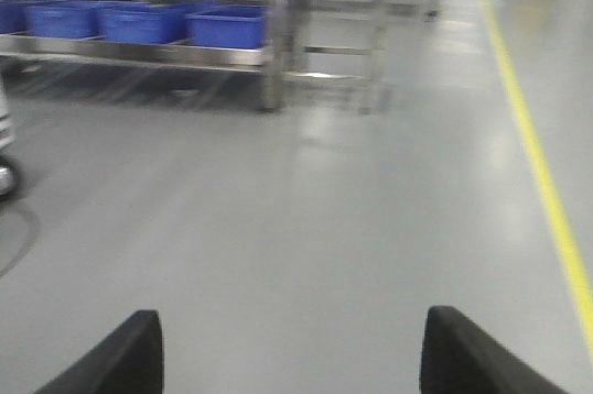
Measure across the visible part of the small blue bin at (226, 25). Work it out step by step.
Physical span: about 37.9 cm
Edges: (187, 24), (263, 27)
Span in the image = sqrt((263 - 187)^2 + (27 - 24)^2) = 76 px
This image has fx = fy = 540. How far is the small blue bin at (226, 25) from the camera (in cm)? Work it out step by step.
Depth = focal length * physical span / span in the image = 540 * 37.9 / 76 = 269.3 cm
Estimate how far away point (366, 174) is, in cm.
236.1
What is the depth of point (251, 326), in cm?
155.4
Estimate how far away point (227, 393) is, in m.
1.349
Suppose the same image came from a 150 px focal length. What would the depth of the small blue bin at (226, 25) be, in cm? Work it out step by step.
Depth = focal length * physical span / span in the image = 150 * 37.9 / 76 = 74.8 cm
